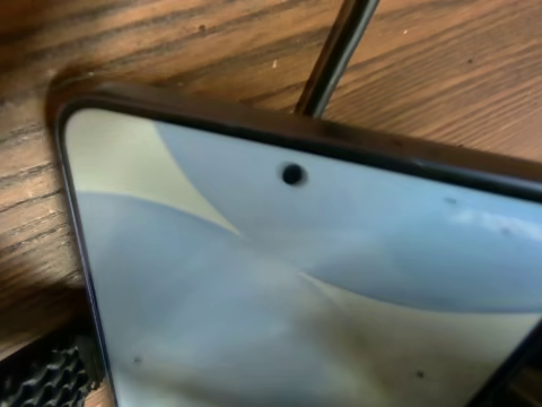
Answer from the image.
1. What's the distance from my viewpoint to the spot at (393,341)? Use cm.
6.7 centimeters
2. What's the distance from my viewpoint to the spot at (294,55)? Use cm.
8.0 centimeters
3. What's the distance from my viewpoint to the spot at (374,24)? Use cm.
8.9 centimeters
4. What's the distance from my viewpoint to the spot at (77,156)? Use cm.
5.9 centimeters
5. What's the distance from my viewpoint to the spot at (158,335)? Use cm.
7.8 centimeters
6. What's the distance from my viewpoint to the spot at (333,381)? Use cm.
7.7 centimeters
